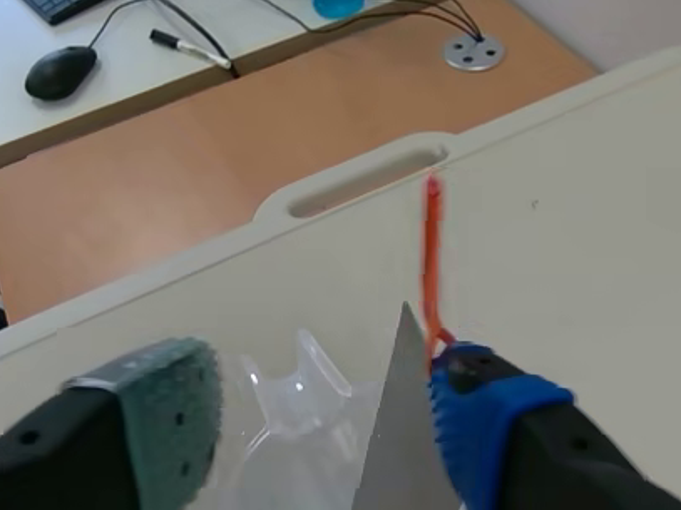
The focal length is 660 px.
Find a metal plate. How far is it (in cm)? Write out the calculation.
Location: (472, 54)
Endpoints: (444, 53), (504, 53)
Size in pixels = 504 - 444 = 60 px
Actual size ~ 7.3 cm
Distance = focal length * actual size / size in pixels = 660 * 7.3 / 60 = 80.3 cm
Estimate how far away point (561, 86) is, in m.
0.749
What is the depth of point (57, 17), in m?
0.875
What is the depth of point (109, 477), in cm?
8.0
